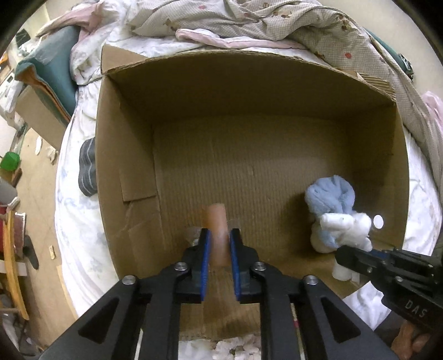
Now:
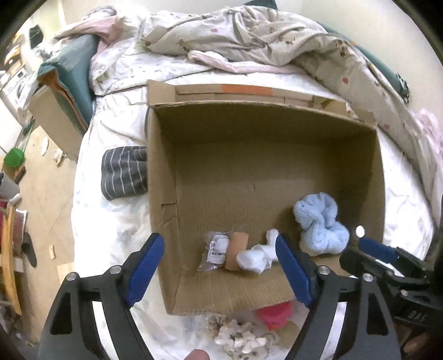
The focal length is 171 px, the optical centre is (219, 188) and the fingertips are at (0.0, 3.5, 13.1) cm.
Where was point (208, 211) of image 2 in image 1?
[196, 202]
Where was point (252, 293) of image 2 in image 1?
[253, 308]
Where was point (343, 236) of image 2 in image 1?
[362, 228]
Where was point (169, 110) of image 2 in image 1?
[128, 74]
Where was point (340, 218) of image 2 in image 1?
[356, 207]
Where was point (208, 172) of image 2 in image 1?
[195, 153]
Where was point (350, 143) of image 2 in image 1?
[365, 117]
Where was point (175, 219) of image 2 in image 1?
[157, 215]
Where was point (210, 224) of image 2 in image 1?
[199, 218]
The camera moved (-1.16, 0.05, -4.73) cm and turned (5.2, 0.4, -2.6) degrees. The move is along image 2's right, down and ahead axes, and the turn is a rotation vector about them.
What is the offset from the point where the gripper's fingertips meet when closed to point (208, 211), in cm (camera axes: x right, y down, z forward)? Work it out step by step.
In image 1: (196, 202)
Lens distortion: small
Corrected for the turn = (196, 202) rotated by (-5.2, -0.4, 2.6) degrees = (194, 217)
Disparity in x = 194 − 208 = -14 px
Pixels from centre = 194 − 219 = -25 px
Depth = (focal length × move right − pixels from centre × move ahead) / disparity = (171 × (-1.16) − (-25) × (-4.73)) / (-14) = (-198.36 − 118.25) / (-14) = -316.61 / (-14) = 22.6 cm
Right of the camera = (x − centre x) × depth / focal length = (208 − 219) × 22.6 / 171 = -1.5 cm
Down from the camera = (y − centre y) × depth / focal length = (211 − 188) × 22.6 / 171 = 3.0 cm
Offset = (right, down, depth) − fingertips = (-1.5, 3.0, 22.6) − (0.0, 3.5, 13.1) = (-1.5, -0.5, 9.5) cm
Between the fingers? no
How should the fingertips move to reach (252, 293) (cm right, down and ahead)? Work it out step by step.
In image 1: (253, 308)
Lens distortion: too large to triangulate
Estimated depth ≈ 15.0 cm
Right of the camera ≈ 3.4 cm
Down from the camera ≈ 10.8 cm
Offset = (right, down, depth) − fingertips = (3.4, 10.8, 15.0) − (0.0, 3.5, 13.1) = (3.4, 7.3, 1.9) cm
Between the fingers? no
